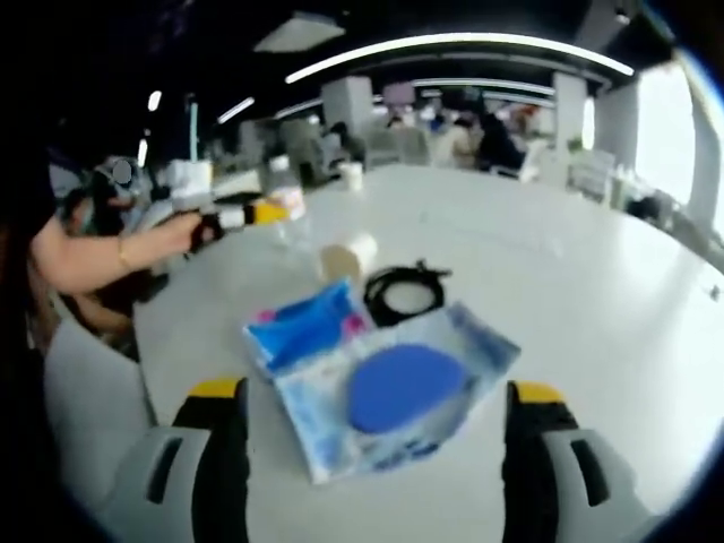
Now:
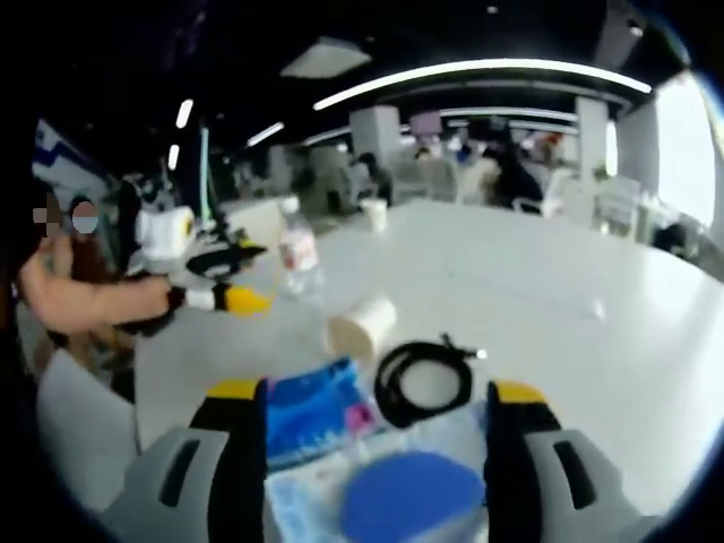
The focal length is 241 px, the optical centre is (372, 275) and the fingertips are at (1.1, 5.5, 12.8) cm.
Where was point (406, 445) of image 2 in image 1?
[395, 339]
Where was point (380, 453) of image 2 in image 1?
[375, 348]
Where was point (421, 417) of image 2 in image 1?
[405, 319]
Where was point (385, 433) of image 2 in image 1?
[377, 333]
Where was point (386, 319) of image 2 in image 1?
[370, 249]
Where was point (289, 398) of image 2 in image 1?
[289, 318]
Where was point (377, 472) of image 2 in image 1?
[374, 365]
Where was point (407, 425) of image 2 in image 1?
[394, 325]
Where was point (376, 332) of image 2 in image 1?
[363, 256]
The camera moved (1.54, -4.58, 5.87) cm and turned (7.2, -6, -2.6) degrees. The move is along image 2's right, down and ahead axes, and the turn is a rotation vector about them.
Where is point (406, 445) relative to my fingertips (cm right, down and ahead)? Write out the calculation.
Same point in image 1: (395, 339)
Lens distortion: too large to triangulate
Estimated depth ≈ 16.3 cm
Right of the camera ≈ 2.9 cm
Down from the camera ≈ 14.1 cm
From the fingertips = (right, down, depth) - fingertips = (2.9, 14.1, 16.3) - (1.1, 5.5, 12.8) = (1.8, 8.6, 3.5) cm
Between the fingers? no
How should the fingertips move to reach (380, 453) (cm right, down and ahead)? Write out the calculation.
Same point in image 1: (375, 348)
Lens distortion: too large to triangulate
Estimated depth ≈ 15.9 cm
Right of the camera ≈ 0.7 cm
Down from the camera ≈ 14.6 cm
From the fingertips = (right, down, depth) - fingertips = (0.7, 14.6, 15.9) - (1.1, 5.5, 12.8) = (-0.4, 9.1, 3.1) cm
Between the fingers? no
